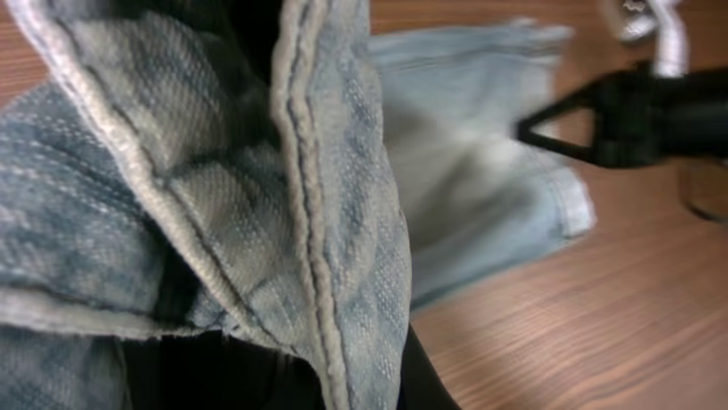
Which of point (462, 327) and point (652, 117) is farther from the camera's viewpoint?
point (462, 327)

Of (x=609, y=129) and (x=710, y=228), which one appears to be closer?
(x=609, y=129)

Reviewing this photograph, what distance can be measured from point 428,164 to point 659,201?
0.977 feet

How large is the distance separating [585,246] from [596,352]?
10.9cm

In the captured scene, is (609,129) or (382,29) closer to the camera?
(609,129)

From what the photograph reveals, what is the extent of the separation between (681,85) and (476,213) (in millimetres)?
155

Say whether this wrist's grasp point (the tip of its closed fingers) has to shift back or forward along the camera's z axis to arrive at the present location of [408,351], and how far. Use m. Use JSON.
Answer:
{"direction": "back", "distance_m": 0.021}

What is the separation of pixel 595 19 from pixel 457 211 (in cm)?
24.8

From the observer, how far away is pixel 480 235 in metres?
0.313

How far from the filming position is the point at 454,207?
0.303 meters

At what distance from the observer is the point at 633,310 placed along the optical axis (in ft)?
1.277

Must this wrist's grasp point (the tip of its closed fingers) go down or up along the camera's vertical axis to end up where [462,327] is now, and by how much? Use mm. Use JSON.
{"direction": "down", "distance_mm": 68}

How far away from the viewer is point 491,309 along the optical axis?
0.319 metres

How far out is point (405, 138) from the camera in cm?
28.5

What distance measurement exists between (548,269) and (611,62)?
22.1cm

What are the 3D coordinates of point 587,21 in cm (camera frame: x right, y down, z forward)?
(21.7, -18.0, 35.6)

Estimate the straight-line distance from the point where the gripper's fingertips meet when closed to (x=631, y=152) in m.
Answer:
0.229

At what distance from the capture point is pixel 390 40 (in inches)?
10.98

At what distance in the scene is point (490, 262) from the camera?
0.318 meters

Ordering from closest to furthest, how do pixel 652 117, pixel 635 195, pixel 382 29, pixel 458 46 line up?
pixel 652 117
pixel 382 29
pixel 458 46
pixel 635 195

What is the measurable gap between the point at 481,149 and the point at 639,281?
0.821 ft

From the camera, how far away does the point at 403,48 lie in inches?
11.14

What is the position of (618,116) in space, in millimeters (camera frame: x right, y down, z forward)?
(165, -58, 238)

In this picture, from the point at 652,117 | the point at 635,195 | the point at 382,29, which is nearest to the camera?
the point at 652,117

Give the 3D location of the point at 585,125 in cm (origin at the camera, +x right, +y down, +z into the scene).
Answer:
(21.6, -7.8, 35.8)

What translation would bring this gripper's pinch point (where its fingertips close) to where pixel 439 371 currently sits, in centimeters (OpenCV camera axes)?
(6.2, 10.1, 20.5)

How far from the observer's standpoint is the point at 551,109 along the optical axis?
286 millimetres
